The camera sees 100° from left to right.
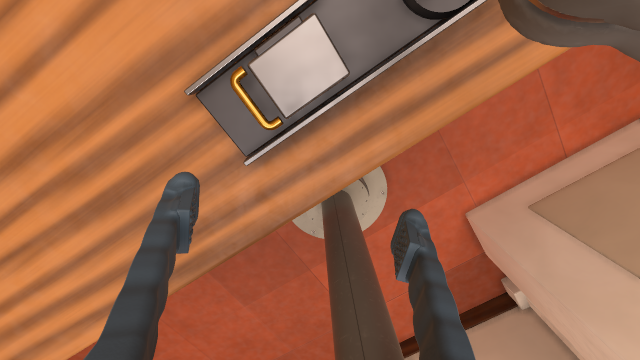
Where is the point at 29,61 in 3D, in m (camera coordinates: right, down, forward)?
(-0.383, -0.156, 0.356)

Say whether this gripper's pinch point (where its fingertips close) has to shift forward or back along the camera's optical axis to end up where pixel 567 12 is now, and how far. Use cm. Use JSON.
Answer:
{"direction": "back", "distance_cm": 5.6}

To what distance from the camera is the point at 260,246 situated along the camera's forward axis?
1.546 m

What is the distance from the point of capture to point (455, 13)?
0.336 metres

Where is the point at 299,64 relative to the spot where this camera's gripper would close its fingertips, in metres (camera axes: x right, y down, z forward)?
(-0.013, -0.159, 0.148)

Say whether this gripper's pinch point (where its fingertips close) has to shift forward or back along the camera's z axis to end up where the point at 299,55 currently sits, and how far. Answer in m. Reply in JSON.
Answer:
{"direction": "forward", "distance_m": 0.145}

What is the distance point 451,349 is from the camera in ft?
0.284

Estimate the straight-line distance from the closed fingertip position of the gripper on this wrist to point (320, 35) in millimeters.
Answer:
234

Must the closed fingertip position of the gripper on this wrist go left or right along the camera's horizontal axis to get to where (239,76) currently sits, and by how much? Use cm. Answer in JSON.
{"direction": "left", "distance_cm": 8.4}

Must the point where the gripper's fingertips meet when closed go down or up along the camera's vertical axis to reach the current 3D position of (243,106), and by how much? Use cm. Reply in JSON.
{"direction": "up", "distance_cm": 12.4}

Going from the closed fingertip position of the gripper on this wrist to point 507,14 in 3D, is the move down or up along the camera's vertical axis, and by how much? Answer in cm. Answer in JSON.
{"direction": "up", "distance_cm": 11.5}

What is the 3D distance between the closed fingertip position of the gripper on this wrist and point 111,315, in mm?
112

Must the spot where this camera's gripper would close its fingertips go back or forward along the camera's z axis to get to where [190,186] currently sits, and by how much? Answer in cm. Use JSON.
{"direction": "back", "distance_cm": 2.7}

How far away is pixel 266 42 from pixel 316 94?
82mm

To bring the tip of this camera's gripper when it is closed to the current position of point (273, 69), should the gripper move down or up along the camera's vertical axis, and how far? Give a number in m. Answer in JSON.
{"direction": "up", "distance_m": 0.154}

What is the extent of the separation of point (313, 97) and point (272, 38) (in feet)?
0.264

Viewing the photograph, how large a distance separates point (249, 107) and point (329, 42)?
123mm

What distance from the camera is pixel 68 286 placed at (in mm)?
495

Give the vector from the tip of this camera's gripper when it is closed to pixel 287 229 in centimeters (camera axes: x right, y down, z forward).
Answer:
(-16.9, 25.5, 133.5)

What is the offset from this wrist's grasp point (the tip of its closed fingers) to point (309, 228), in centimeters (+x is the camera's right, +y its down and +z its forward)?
(-4.5, 24.0, 128.4)
